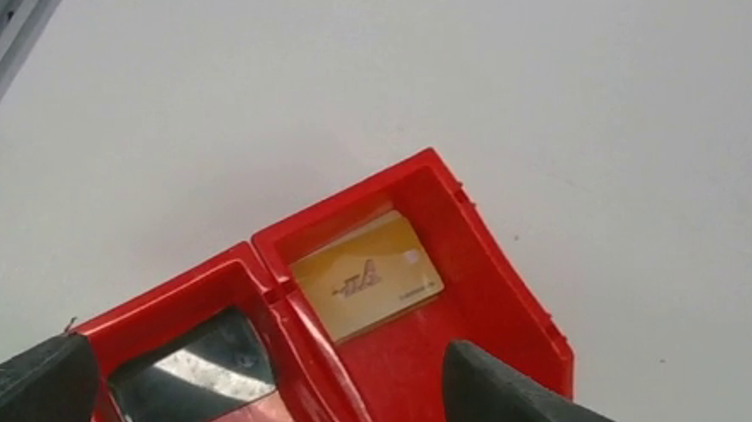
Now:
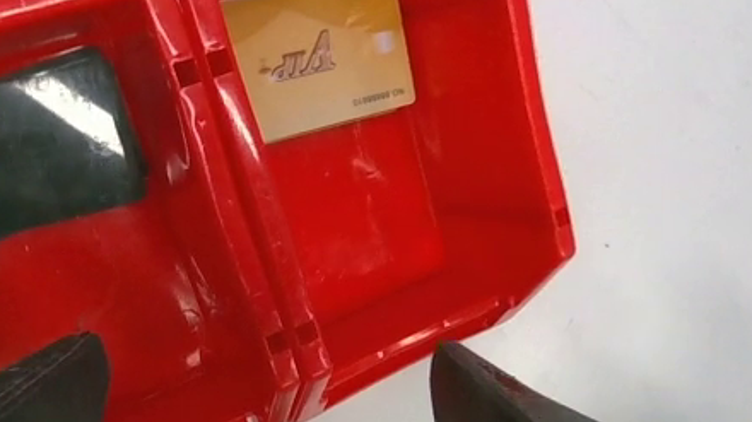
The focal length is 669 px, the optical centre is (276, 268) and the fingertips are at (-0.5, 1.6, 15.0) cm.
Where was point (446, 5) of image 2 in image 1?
[438, 224]
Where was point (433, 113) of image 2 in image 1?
[459, 292]
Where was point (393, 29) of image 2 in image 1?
[415, 248]
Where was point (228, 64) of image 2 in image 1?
[293, 286]
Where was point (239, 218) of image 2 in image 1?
[318, 372]
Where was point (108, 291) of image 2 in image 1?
out of view
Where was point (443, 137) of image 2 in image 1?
[469, 305]
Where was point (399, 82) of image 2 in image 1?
[429, 279]
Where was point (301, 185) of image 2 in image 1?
[381, 361]
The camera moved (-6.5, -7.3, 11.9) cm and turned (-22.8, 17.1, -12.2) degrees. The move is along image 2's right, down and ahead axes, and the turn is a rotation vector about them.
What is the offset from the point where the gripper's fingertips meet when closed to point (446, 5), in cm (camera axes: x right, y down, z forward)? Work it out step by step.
Match in image 1: (438, 224)
Lens distortion: small
Corrected for the turn = (438, 224) rotated by (22.8, -17.1, 12.2) degrees = (276, -42)
Parallax in x = 276 - 446 = -170 px
Pixels from centre = 276 - 276 = 0 px
Depth = (focal length × move right - pixels from centre × move ahead) / parallax = (669 × (-6.5) - 0 × 11.9) / (-170) = (-4348.5 - 0) / (-170) = -4348.5 / (-170) = 25.6 cm
Right of the camera = (x - centre x) × depth / focal length = (446 - 276) × 25.6 / 669 = 6.5 cm
Down from the camera = (y - centre y) × depth / focal length = (5 - 268) × 25.6 / 669 = -10.1 cm
From the fingertips = (right, down, depth) - fingertips = (6.5, -10.1, 25.6) - (-0.5, 1.6, 15.0) = (7.0, -11.7, 10.6) cm
Is that point where the fingertips would close? no
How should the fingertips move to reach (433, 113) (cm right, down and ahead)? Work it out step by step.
Match in image 1: (459, 292)
Lens distortion: small
Corrected for the turn = (459, 292) rotated by (22.8, -17.1, 12.2) degrees = (278, 38)
Parallax in x = 278 - 433 = -155 px
Pixels from centre = 278 - 276 = 2 px
Depth = (focal length × move right - pixels from centre × move ahead) / parallax = (669 × (-6.5) - 2 × 11.9) / (-155) = (-4348.5 - 23.8) / (-155) = -4372.3 / (-155) = 28.2 cm
Right of the camera = (x - centre x) × depth / focal length = (433 - 276) × 28.2 / 669 = 6.6 cm
Down from the camera = (y - centre y) × depth / focal length = (113 - 268) × 28.2 / 669 = -6.5 cm
From the fingertips = (right, down, depth) - fingertips = (6.6, -6.5, 28.2) - (-0.5, 1.6, 15.0) = (7.1, -8.1, 13.2) cm
Is that point where the fingertips would close? no
